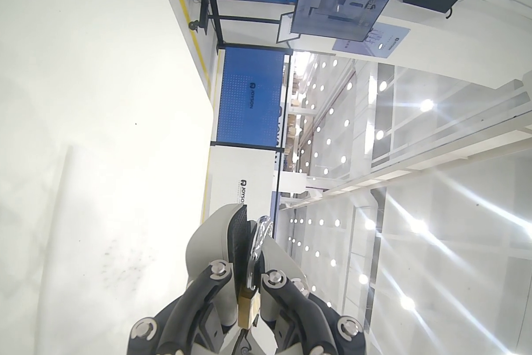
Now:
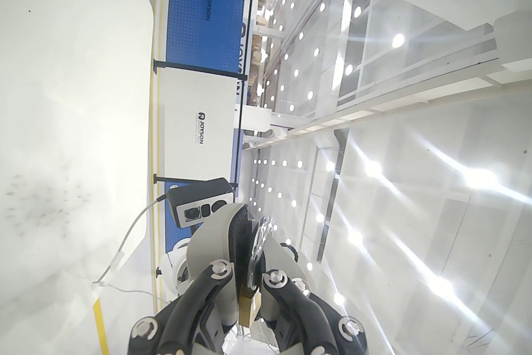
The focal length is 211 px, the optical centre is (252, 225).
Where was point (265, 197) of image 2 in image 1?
[302, 255]
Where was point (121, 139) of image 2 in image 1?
[183, 209]
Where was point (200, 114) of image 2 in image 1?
[242, 181]
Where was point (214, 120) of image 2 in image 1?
[254, 185]
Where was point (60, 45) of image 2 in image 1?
[153, 145]
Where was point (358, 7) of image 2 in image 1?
[383, 82]
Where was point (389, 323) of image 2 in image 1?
out of view
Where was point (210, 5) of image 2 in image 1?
[253, 96]
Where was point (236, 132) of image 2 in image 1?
[274, 195]
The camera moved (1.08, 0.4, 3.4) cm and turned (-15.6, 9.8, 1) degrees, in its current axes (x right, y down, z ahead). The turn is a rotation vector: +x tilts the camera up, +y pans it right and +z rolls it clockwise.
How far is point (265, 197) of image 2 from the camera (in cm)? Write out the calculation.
Match in image 1: (302, 255)
Lens distortion: small
With the camera's turn undone = (302, 255) rotated by (15.6, -9.8, -1) degrees = (265, 196)
Parallax in y = 196 - 197 = -1 px, too small to triangulate
Depth ≈ 784.9 cm
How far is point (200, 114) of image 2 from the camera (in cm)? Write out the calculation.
Match in image 1: (242, 181)
Lens distortion: small
With the camera's turn undone = (242, 181) rotated by (15.6, -9.8, -1) degrees = (201, 114)
Parallax in x = 201 - 200 = 1 px, too small to triangulate
Depth ≈ 259.7 cm
